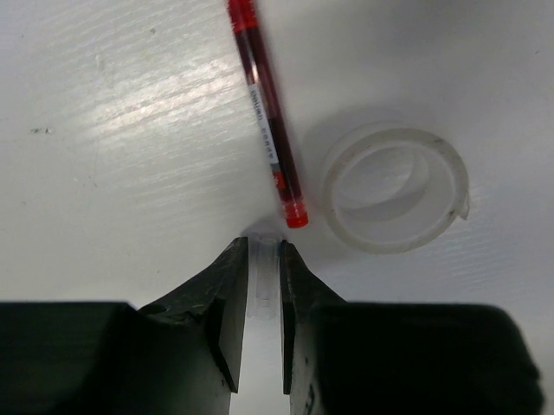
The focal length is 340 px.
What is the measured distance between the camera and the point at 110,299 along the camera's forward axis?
16.3cm

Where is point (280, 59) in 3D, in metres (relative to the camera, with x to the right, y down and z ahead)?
(0.001, -0.055, 0.123)

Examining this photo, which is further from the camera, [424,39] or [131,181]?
[131,181]

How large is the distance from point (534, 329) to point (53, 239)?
23.2cm

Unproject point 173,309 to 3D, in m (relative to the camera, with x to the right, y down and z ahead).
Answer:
(-0.023, 0.022, 0.074)

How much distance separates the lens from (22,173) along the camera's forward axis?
14.0 cm

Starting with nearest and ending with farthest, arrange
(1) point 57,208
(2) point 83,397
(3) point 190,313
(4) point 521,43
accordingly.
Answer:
1. (2) point 83,397
2. (3) point 190,313
3. (4) point 521,43
4. (1) point 57,208

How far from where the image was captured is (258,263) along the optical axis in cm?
15.4

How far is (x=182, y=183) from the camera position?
0.141 meters

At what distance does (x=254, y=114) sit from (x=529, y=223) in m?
0.126

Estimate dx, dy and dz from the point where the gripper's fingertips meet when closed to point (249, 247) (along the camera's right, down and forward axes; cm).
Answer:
(-0.6, 0.0, 0.2)

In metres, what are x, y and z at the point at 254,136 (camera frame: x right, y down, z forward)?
(-0.009, -0.029, 0.133)

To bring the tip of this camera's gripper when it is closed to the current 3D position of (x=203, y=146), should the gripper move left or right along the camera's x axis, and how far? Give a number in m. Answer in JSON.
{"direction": "left", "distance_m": 0.023}

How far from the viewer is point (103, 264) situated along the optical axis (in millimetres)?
155

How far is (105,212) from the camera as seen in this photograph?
0.146 metres

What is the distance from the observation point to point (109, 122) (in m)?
0.132

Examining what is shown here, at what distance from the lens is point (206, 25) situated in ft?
0.392

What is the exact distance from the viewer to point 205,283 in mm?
94

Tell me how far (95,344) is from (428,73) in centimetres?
13.3

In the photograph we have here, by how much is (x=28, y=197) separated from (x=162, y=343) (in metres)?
0.136

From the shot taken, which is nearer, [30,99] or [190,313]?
[190,313]

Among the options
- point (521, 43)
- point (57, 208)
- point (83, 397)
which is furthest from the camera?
point (57, 208)

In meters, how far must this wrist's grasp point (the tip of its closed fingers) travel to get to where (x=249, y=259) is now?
0.009

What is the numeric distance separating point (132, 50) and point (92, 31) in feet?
0.049

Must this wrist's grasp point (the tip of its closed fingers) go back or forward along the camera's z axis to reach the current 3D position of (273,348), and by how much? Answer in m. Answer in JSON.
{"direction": "forward", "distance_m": 0.023}

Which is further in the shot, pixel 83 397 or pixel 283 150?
pixel 283 150

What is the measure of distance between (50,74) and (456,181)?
0.511 feet
